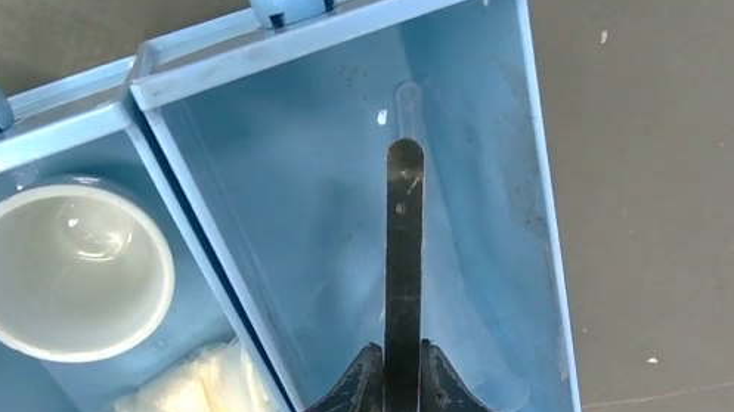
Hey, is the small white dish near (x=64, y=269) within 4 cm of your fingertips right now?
no
